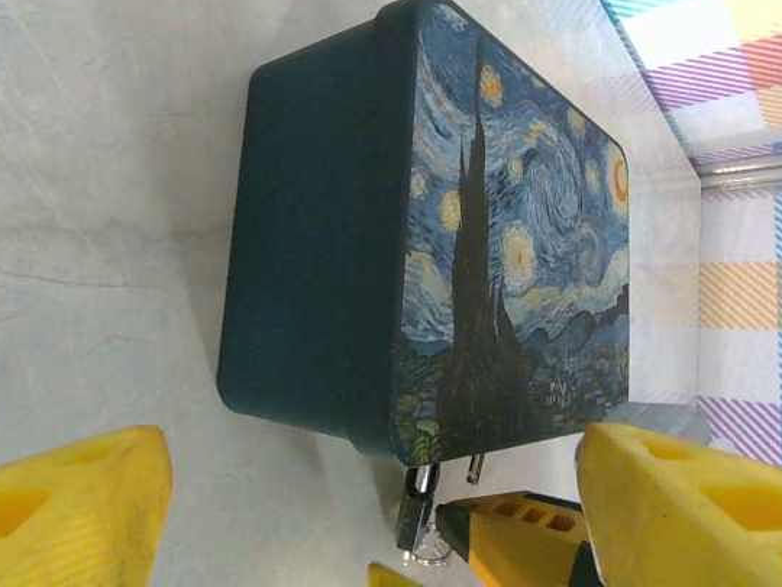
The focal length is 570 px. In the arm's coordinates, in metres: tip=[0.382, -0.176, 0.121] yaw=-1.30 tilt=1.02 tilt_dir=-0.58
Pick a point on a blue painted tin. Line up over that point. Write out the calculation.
Blue painted tin: at (348, 225)
Spot straight below the gripper: (94, 405)
Error right in the image ≈ 0.039 m
Error up in the image ≈ 0.048 m
Image right, in the arm's axes = (cos(yaw), sin(yaw)) = (cos(-1.30), sin(-1.30)) = (0.267, -0.964)
Image up, in the arm's axes = (-sin(yaw), cos(yaw)) = (0.964, 0.267)
Move = error right * image right + error up * image up = 0.039 * (0.267, -0.964) + 0.048 * (0.964, 0.267) = (0.057, -0.025) m
New position = tip + move = (0.382, -0.176) + (0.057, -0.025) = (0.439, -0.201) m
Distance to move = sqrt(0.057^2 + (-0.025)^2) = 0.062 m
Lined up before the move (within 0.02 m)? 0.062 >= 0.02, so no
